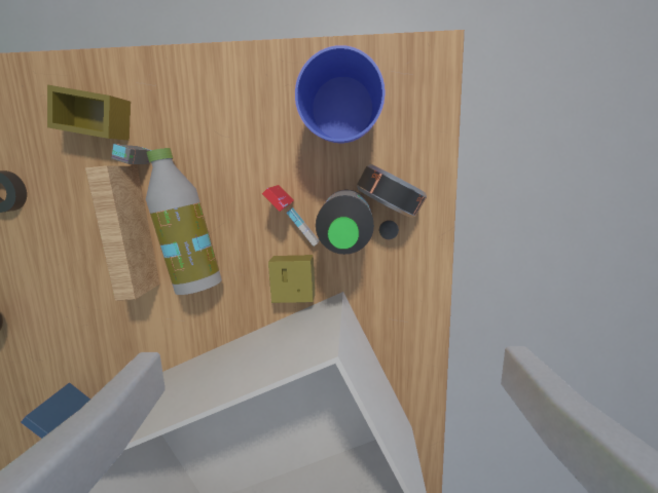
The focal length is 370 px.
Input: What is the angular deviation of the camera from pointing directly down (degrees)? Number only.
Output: 13
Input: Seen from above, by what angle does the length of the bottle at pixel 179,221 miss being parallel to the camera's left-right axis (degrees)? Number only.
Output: 78
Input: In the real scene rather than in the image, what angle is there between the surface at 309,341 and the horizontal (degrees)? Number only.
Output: 90
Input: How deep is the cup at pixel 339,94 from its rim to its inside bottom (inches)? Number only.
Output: 3.9
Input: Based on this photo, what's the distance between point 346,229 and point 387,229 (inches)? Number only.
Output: 5.7
